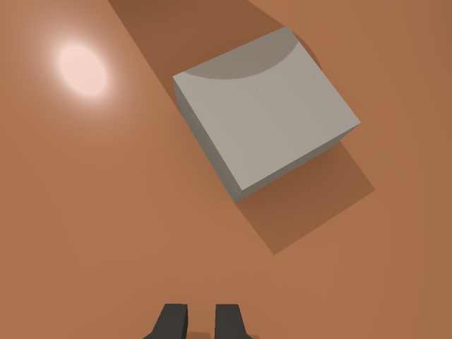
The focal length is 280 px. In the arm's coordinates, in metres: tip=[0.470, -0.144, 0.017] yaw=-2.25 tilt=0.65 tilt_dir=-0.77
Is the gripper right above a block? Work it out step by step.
Block: pixel (261, 111)
Spot straight below the gripper: (202, 308)
Gap right in the picture ≈ 0.021 m
Gap up in the picture ≈ 0.075 m
Picture right, in the arm's axes = (cos(yaw), sin(yaw)) = (cos(-2.25), sin(-2.25)) = (-0.628, -0.778)
Picture up, in the arm's axes = (-sin(yaw), cos(yaw)) = (0.778, -0.628)
Move = gap right · picture right + gap up · picture up = 0.021 · (-0.628, -0.778) + 0.075 · (0.778, -0.628) = (0.045, -0.063) m
New position = tip + move = (0.470, -0.144) + (0.045, -0.063) = (0.515, -0.207) m
Distance to move = √(0.045² + (-0.063)²) = 0.077 m
Lined up (within 0.02 m)? 0.077 ≥ 0.02, so no
